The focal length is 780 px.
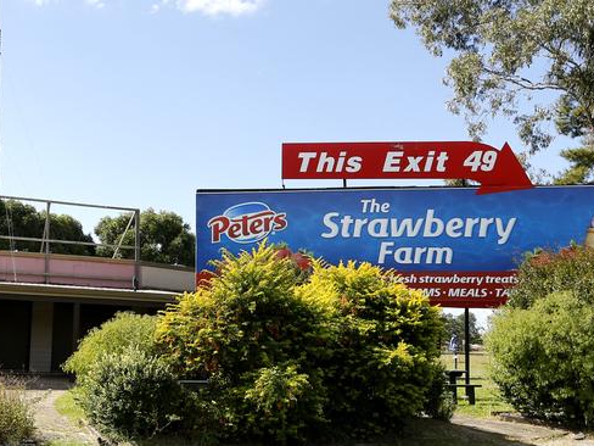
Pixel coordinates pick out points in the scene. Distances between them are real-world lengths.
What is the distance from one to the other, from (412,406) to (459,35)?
22715 millimetres

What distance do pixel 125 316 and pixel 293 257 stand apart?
556 cm

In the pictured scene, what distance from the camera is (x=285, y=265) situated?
12.1 metres

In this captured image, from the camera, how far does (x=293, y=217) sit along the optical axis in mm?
19830

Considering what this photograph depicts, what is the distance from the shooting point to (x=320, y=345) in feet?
37.8

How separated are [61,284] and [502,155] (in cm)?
1367

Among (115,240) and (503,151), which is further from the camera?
(115,240)

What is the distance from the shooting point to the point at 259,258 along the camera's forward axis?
11.8 m

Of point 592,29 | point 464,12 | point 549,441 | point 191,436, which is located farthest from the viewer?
point 464,12

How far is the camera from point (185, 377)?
10912 mm

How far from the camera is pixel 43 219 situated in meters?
51.6

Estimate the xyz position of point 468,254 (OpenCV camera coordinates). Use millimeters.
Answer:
(4223, 767, 19295)

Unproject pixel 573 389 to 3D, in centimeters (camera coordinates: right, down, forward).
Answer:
(452, 271, 1278)

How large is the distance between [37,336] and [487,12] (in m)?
20.5

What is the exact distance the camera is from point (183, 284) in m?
27.2

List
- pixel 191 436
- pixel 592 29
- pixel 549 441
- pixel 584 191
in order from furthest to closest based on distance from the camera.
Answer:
pixel 592 29 → pixel 584 191 → pixel 549 441 → pixel 191 436

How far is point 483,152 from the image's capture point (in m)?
19.8

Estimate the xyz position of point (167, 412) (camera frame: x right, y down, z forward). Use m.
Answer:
(-1.73, 2.52, 10.34)

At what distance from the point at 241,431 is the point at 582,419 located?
246 inches

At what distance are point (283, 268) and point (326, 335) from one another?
4.11 ft

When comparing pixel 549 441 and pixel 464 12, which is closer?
pixel 549 441

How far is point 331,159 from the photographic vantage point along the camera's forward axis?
20269 millimetres
